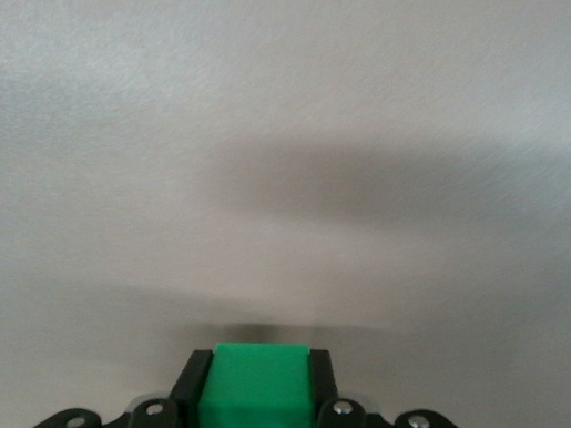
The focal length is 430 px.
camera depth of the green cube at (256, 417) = 0.119 m.
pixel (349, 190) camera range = 0.163 m.
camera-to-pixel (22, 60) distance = 0.160 m.
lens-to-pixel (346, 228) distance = 0.166 m.
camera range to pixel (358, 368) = 0.177 m.
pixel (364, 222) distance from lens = 0.165 m.
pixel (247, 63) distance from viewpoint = 0.156 m.
